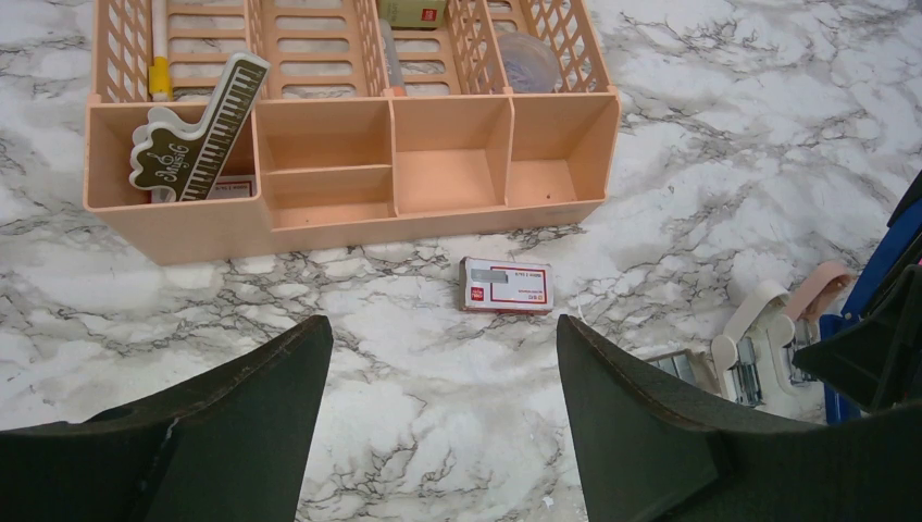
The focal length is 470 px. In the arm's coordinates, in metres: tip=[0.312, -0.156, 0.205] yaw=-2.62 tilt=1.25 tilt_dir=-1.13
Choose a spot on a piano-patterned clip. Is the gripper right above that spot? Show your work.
Piano-patterned clip: pixel (181, 151)
Where the gripper would land: (390, 392)
Gap right in the picture ≈ -0.129 m
Gap up in the picture ≈ 0.118 m
Picture right, in the arm's axes = (cos(yaw), sin(yaw)) = (cos(-2.62), sin(-2.62)) = (-0.867, -0.498)
Picture up, in the arm's axes = (-sin(yaw), cos(yaw)) = (0.498, -0.867)
Move = gap right * picture right + gap up * picture up = -0.129 * (-0.867, -0.498) + 0.118 * (0.498, -0.867) = (0.171, -0.038) m
Goal = tip + move = (0.312, -0.156) + (0.171, -0.038) = (0.483, -0.194) m
Length of the move = sqrt(0.171^2 + (-0.038)^2) = 0.175 m
Lined up (within 0.02 m)? 0.175 >= 0.02, so no
